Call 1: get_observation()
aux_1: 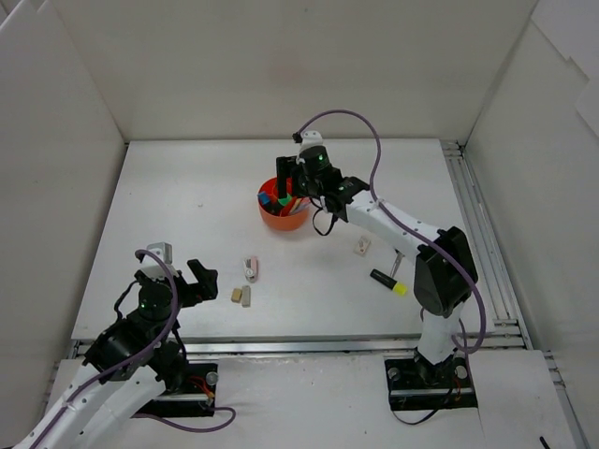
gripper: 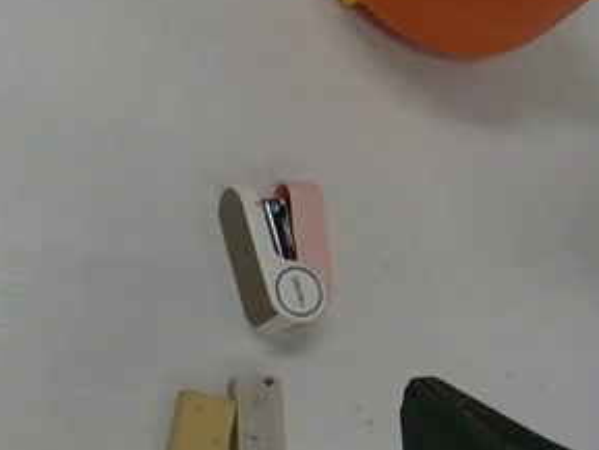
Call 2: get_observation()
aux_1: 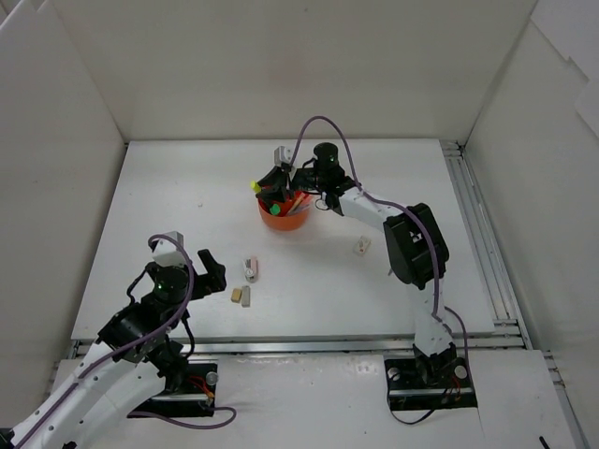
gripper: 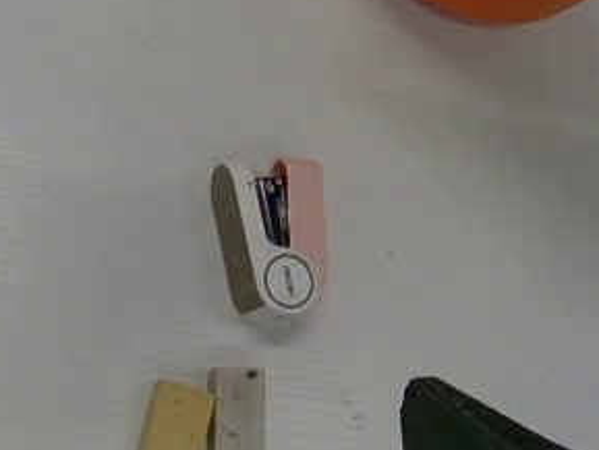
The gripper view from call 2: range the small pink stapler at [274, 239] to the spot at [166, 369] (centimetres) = 6
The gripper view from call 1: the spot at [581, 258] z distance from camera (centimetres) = 43
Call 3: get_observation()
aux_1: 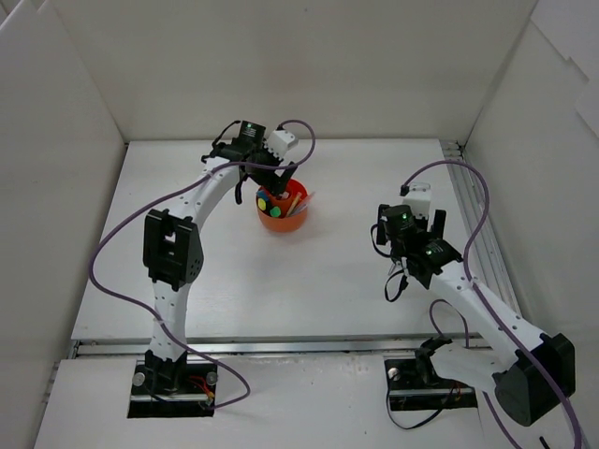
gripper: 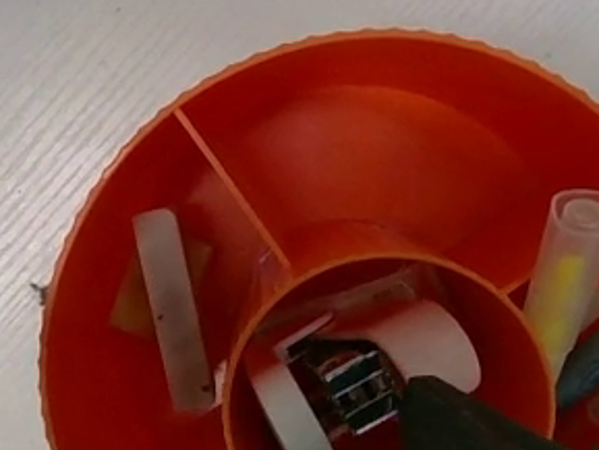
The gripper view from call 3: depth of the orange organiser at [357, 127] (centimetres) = 25
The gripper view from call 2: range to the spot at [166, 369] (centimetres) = 30
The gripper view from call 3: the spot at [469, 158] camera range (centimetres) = 25
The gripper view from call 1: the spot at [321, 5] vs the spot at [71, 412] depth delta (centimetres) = 13
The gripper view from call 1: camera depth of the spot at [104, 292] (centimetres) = 32
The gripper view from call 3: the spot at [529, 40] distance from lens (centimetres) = 27
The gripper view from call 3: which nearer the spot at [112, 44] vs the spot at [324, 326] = spot at [324, 326]
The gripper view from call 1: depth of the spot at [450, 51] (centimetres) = 42
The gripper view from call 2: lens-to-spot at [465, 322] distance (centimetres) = 37
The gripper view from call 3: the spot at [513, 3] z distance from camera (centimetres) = 27
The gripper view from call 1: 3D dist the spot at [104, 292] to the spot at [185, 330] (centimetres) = 4
